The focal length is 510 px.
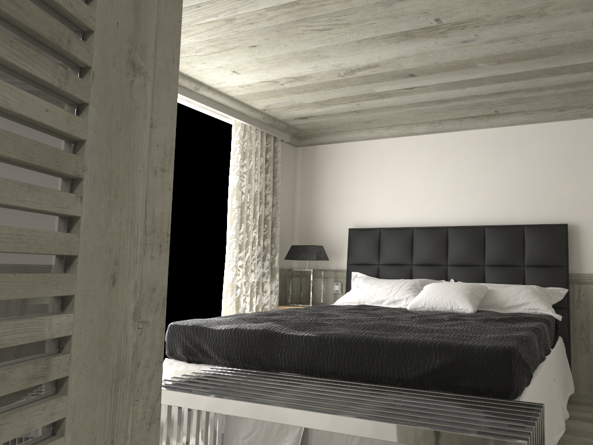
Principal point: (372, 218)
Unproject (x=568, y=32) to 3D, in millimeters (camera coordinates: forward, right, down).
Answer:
(3490, 1353, -1282)

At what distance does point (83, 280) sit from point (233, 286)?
440cm

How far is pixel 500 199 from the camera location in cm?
536

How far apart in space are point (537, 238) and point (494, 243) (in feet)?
1.41

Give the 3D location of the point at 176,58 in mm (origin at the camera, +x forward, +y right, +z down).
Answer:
(1179, -456, -372)

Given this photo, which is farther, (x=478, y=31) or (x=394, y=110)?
(x=394, y=110)

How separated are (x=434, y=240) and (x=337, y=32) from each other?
2.64 metres

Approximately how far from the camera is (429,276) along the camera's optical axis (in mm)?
5427

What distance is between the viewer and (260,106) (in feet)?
17.1

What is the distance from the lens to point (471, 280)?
206 inches

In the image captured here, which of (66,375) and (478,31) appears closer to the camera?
(66,375)

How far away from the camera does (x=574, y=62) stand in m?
3.99

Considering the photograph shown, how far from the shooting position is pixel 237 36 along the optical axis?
3.63m

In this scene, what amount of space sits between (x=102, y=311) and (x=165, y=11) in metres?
0.69

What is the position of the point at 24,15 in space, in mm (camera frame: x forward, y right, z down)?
(729, -501, -292)

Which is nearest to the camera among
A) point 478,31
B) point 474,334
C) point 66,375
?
point 66,375

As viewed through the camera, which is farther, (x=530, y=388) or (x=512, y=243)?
(x=512, y=243)

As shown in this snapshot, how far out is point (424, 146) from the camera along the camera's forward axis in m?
5.77

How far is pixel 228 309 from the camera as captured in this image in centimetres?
509

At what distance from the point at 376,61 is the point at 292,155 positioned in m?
2.63

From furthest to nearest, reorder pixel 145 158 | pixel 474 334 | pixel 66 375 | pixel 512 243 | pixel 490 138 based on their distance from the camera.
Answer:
pixel 490 138
pixel 512 243
pixel 474 334
pixel 145 158
pixel 66 375

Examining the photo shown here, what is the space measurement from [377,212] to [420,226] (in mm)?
592

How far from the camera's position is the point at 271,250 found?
5.75m
